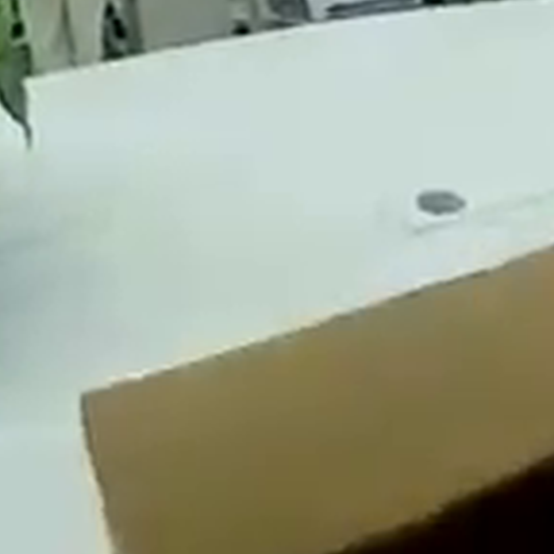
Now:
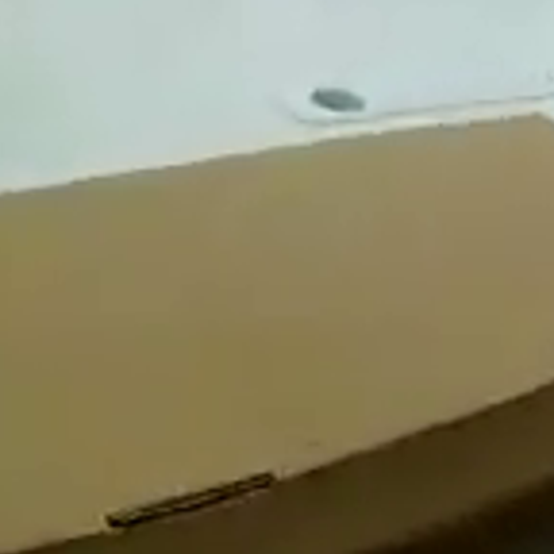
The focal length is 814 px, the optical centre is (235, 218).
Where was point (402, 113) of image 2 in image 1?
[500, 210]
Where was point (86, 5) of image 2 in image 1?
[195, 117]
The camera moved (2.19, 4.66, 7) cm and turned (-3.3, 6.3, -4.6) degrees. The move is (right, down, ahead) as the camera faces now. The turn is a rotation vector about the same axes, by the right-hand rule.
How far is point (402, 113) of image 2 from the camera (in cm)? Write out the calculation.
Match in image 1: (500, 210)
Lens distortion: too large to triangulate
Estimated depth ~ 58.7 cm
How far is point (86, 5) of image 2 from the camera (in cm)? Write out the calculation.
Match in image 1: (195, 117)
Lens distortion: too large to triangulate
Estimated depth ~ 78.4 cm
